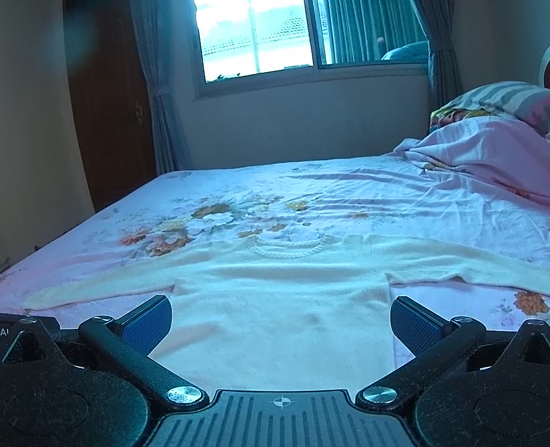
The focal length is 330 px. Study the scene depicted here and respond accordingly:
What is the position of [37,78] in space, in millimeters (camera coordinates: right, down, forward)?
(-2059, -1234, 2133)

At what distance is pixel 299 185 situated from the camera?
1110 millimetres

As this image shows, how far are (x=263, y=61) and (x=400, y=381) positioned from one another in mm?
2432

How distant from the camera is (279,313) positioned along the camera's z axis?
0.49m

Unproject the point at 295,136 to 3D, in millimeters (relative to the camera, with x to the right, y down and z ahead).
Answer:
(131, -572, 2150)

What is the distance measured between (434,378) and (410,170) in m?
1.17

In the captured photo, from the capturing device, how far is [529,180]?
70.4 centimetres

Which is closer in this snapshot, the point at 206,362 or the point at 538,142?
the point at 206,362

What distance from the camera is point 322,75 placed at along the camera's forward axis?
2013 millimetres

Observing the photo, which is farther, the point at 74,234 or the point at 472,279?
the point at 74,234

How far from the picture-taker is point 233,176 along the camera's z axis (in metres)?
1.42

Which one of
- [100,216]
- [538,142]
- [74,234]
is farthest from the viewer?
[100,216]

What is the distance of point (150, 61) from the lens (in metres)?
2.03

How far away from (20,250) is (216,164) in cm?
176.8

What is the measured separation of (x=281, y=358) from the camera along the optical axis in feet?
1.32

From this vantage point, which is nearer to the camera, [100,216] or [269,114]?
[100,216]

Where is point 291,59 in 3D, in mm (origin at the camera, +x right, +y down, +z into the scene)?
(108, -1150, 2134)

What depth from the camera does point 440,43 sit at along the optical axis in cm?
165.2

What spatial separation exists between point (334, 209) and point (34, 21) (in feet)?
10.06

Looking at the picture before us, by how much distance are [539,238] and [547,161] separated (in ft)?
1.04

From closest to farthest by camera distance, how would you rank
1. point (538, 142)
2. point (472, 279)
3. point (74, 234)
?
point (472, 279)
point (538, 142)
point (74, 234)

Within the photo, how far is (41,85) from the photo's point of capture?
2180 mm

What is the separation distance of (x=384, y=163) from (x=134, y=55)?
2.03 metres
